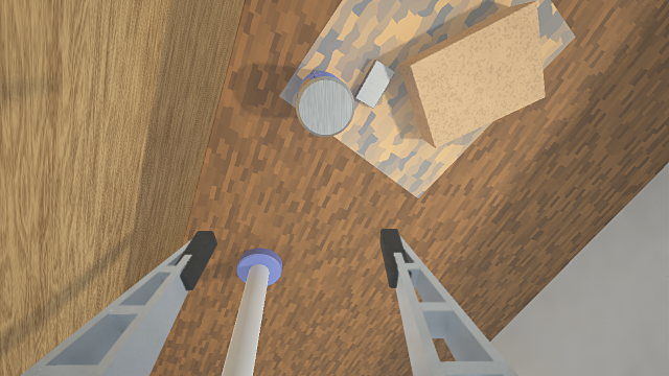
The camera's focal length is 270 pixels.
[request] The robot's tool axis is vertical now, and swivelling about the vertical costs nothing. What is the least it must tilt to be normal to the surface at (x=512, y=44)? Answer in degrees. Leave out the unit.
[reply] 0
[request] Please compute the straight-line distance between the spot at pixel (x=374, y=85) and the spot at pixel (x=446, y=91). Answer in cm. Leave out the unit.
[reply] 10.6
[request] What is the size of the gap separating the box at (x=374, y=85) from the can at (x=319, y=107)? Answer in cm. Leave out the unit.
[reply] 1.6
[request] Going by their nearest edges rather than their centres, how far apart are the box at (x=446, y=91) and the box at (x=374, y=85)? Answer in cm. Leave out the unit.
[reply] 1.1
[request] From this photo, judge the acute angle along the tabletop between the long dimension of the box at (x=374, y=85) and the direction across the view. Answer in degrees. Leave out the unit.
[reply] 61
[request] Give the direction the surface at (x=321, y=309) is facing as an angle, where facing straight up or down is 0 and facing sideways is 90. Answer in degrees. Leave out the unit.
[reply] 0
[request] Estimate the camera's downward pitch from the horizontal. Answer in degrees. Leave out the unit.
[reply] 63
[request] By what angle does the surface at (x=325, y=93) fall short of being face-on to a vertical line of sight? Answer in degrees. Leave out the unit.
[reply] 0
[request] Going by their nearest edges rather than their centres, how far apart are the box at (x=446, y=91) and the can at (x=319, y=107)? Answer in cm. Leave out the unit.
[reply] 9.3
